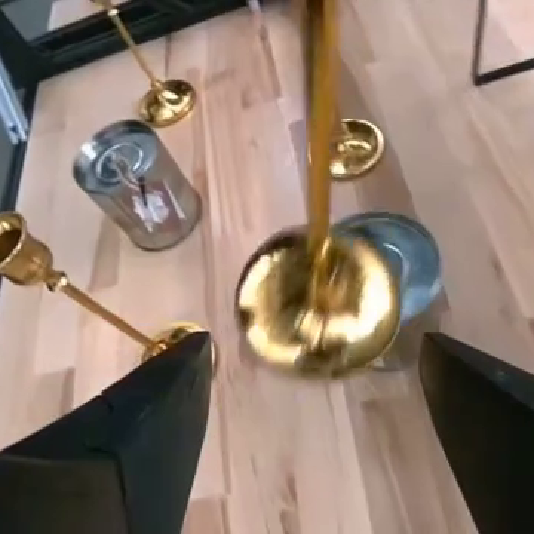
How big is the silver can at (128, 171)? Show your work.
True size ≈ 11.2 cm
Opposite edges: (95, 137), (189, 234)
Size in pixels = √((189 - 95)² + (234 - 137)²) = 135 px
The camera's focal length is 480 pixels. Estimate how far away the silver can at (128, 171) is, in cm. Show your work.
Depth = focal length × true size / size in pixels = 480 × 11.2 / 135 = 39.8 cm
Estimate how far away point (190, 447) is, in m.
0.087
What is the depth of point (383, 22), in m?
0.509
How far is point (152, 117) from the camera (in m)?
0.536
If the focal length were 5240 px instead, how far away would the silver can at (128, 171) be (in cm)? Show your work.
Depth = focal length × true size / size in pixels = 5240 × 11.2 / 135 = 434.7 cm
